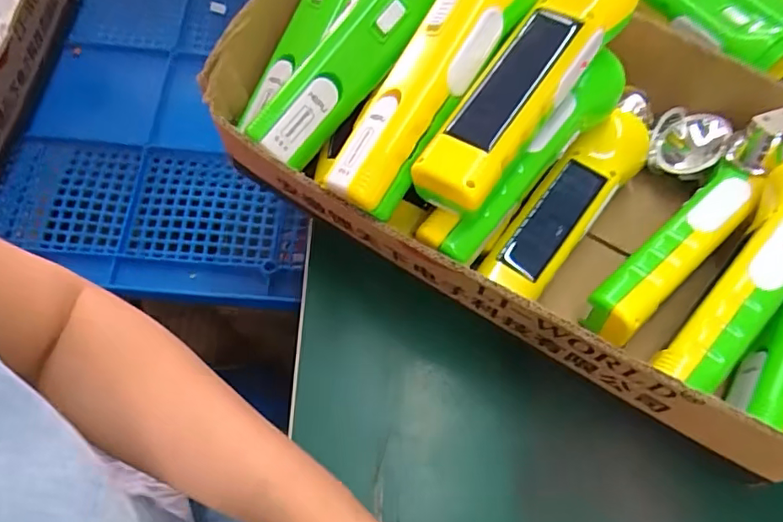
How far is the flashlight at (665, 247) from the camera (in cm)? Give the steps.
Endpoints: (747, 175), (594, 333)
Actual size: about 13.4 cm
Size in the image = sqrt((747 - 594)^2 + (333 - 175)^2) = 220 px
Focal length: about 550 px
Distance from the camera = focal length * actual size / size in the image = 550 * 13.4 / 220 = 33.5 cm
